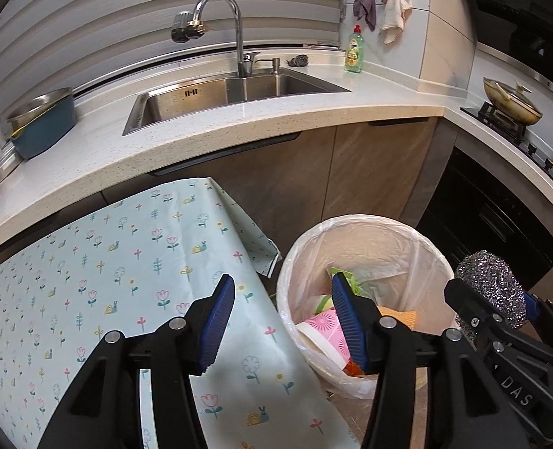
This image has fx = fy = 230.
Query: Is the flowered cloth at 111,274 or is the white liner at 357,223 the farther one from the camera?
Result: I think the white liner.
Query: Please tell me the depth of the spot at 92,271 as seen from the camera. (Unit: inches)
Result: That's 9.5in.
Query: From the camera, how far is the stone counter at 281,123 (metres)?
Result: Estimated at 0.400m.
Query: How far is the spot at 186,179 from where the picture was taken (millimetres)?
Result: Close to 375mm.
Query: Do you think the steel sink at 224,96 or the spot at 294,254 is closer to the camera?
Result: The spot at 294,254, it seems.
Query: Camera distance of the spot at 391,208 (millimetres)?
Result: Looks like 906mm.
